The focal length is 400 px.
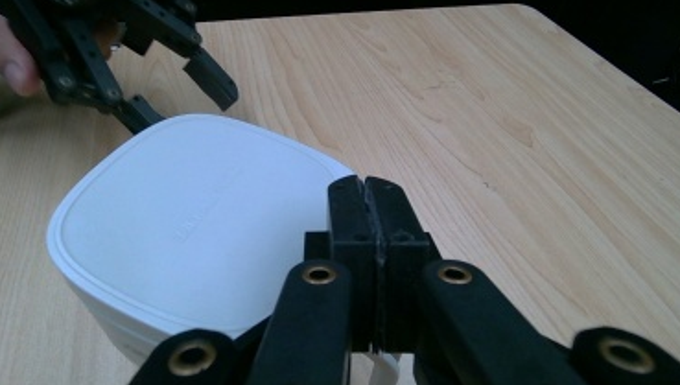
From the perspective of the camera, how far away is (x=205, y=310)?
8.9cm

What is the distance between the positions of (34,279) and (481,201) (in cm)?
28.3

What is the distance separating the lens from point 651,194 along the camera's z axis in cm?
31.5

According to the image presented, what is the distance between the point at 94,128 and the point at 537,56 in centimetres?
44.0

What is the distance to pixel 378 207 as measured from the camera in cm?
9.3

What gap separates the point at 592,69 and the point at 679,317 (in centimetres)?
29.2

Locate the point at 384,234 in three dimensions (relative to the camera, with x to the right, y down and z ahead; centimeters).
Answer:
(0.9, 0.9, 8.3)

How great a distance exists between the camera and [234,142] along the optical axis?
0.440 feet

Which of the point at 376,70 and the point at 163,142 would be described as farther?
the point at 376,70

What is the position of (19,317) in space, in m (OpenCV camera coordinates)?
(-0.165, 0.065, 0.201)

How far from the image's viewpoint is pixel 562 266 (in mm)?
261

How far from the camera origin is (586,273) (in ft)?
0.851

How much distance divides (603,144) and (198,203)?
14.20 inches

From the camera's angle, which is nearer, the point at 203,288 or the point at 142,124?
the point at 203,288

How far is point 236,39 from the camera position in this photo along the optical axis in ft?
1.298

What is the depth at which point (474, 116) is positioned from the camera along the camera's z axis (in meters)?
0.355

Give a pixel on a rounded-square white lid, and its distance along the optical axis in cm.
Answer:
(187,218), 10.5 cm

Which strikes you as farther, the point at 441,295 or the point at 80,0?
the point at 80,0
